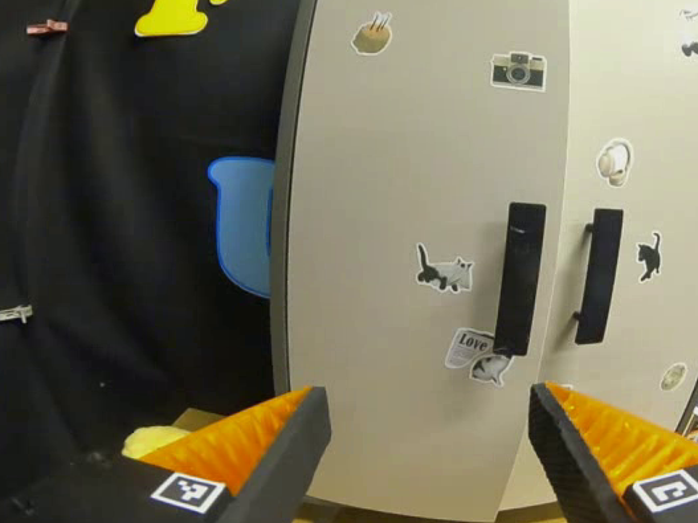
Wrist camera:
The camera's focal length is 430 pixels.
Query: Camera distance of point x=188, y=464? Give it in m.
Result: About 0.100 m
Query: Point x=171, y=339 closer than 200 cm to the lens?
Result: Yes
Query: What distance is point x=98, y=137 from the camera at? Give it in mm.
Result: About 777 mm
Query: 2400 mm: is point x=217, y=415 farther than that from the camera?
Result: No
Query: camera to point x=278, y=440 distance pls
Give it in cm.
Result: About 11.8 cm
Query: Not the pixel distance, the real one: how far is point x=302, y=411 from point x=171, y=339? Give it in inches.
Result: About 34.1 in
